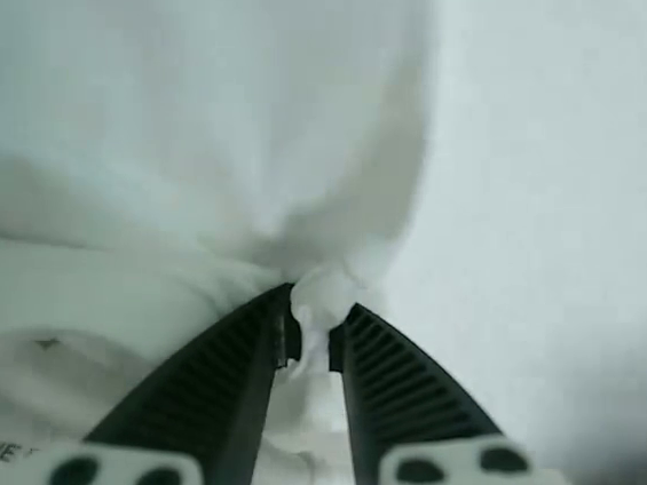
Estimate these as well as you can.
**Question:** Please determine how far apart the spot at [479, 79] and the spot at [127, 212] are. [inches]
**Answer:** 3 inches

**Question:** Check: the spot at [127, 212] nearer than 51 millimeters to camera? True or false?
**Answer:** False

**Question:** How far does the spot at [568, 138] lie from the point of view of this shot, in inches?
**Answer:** 4 inches

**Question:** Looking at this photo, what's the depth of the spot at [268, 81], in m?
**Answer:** 0.11 meters

